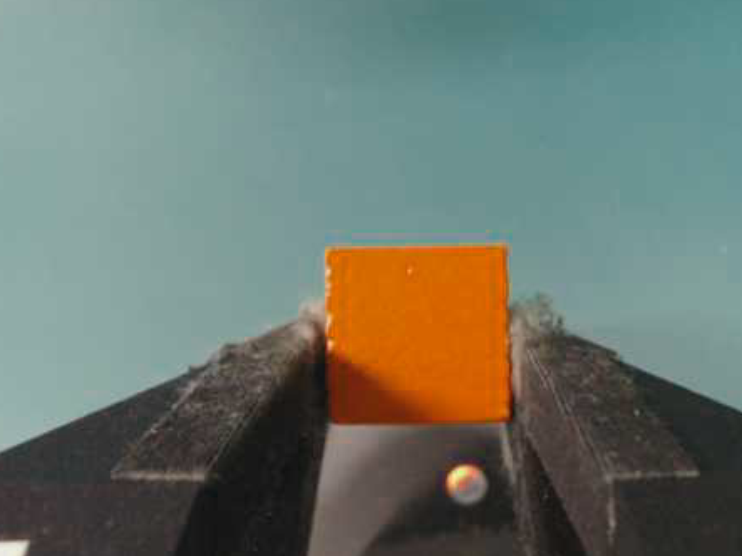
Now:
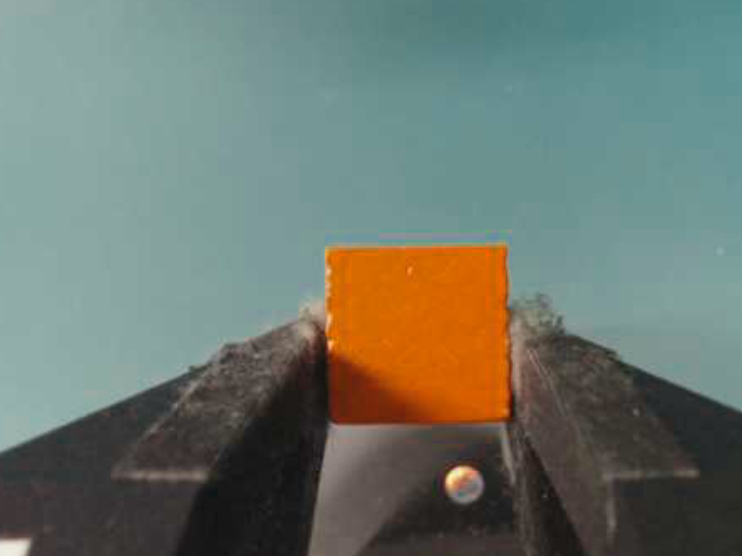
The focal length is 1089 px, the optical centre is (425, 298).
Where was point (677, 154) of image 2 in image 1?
[678, 154]
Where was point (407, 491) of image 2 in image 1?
[408, 491]
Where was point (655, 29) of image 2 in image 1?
[656, 29]
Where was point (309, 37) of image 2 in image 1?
[309, 37]
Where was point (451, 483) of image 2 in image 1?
[453, 482]
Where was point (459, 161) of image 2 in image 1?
[460, 161]
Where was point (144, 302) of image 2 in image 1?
[144, 302]
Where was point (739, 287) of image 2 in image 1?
[740, 287]
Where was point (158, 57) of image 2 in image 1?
[158, 56]
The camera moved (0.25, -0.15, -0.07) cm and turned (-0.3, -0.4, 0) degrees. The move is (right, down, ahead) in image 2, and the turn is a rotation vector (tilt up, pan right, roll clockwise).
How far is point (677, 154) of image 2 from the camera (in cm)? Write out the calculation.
Match in image 1: (678, 154)
Lens distortion: small
Corrected for the turn = (678, 154) rotated by (0.3, 0.4, 0) degrees = (686, 148)
Parallax in x = 686 - 677 = 9 px, too small to triangulate
Estimated depth: about 32.2 cm
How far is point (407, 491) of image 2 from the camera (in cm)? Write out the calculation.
Match in image 1: (408, 491)
Lens distortion: small
Corrected for the turn = (408, 491) rotated by (0.3, 0.4, 0) degrees = (416, 485)
Parallax in x = 416 - 407 = 9 px, too small to triangulate
Estimated depth: about 30.9 cm
